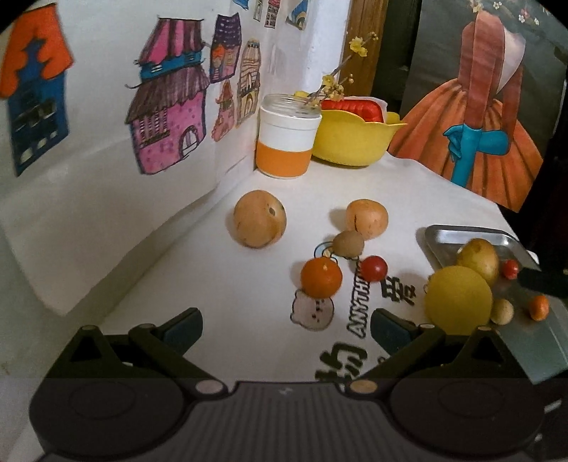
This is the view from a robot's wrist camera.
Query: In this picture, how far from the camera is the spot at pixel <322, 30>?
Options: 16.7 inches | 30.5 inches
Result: 16.7 inches
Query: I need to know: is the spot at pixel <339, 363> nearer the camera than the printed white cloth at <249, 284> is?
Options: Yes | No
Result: Yes
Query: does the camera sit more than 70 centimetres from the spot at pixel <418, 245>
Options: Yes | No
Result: No
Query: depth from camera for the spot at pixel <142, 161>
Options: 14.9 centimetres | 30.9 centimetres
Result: 14.9 centimetres
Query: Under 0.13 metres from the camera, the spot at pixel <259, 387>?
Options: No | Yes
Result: Yes
